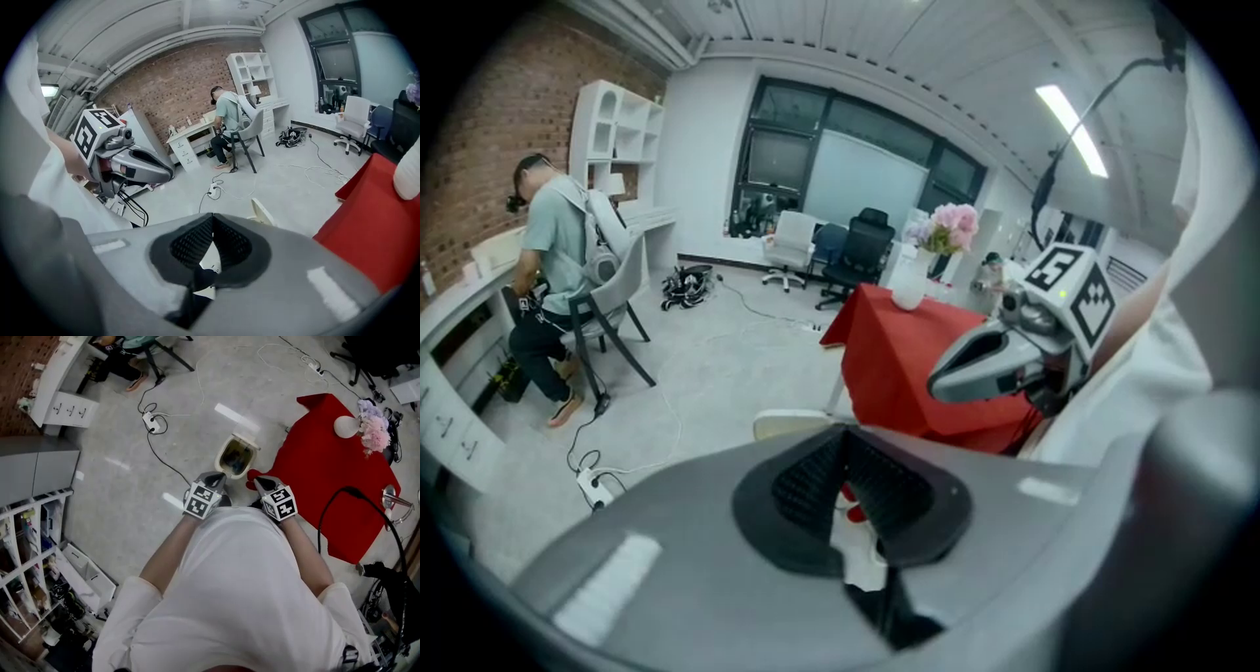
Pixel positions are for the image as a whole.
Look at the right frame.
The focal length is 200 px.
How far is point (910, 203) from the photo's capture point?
268.0 cm

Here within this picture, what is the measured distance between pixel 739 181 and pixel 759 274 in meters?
1.32

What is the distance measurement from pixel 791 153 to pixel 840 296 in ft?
6.74

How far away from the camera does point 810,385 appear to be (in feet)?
4.12

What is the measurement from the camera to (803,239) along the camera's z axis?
2294mm

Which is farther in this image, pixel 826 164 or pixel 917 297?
pixel 826 164

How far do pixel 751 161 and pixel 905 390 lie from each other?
3.20m

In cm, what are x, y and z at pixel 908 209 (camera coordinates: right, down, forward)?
(100.9, -181.2, 273.0)

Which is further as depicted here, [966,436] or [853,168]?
[853,168]

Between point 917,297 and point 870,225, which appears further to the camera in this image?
point 870,225

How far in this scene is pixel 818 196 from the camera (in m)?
2.43

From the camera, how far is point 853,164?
89.67 inches

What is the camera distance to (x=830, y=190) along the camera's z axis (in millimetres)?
2413

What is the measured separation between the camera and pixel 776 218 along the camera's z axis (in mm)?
2528

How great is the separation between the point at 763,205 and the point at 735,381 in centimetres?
246.8

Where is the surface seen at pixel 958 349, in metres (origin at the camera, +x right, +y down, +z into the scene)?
(0.125, 0.025, 0.195)

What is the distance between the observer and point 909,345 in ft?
1.51
